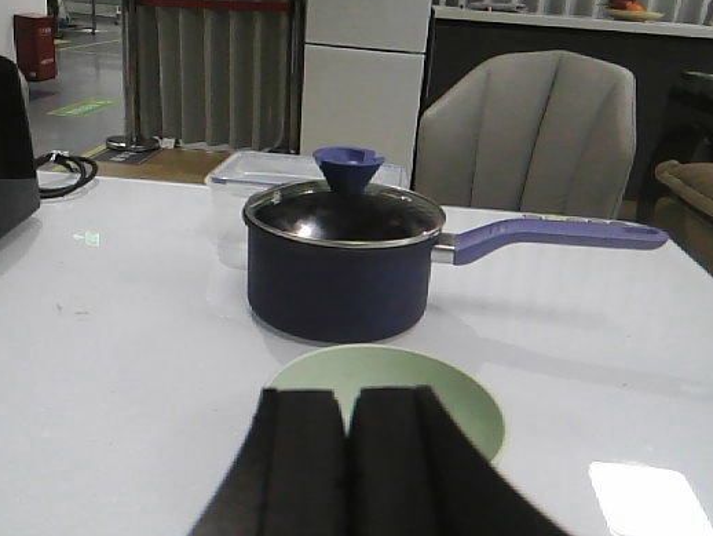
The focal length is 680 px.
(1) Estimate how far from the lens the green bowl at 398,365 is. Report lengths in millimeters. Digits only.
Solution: 432
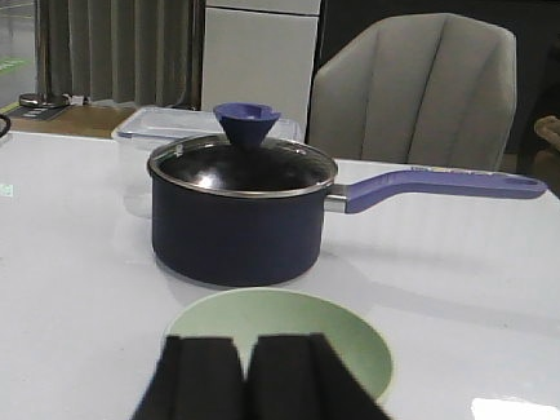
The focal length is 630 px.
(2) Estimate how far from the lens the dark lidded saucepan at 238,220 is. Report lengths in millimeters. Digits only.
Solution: 511
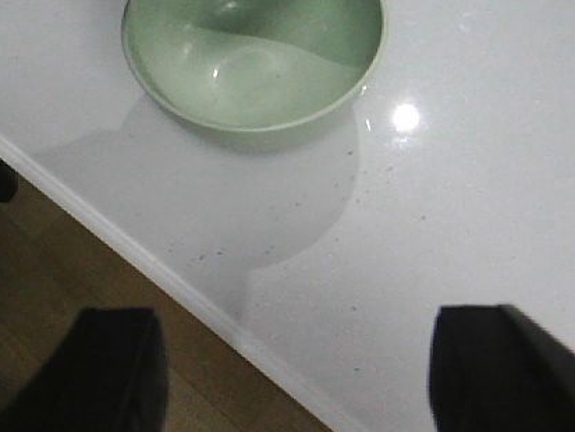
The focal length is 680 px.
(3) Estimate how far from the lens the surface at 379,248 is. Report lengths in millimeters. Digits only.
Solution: 350
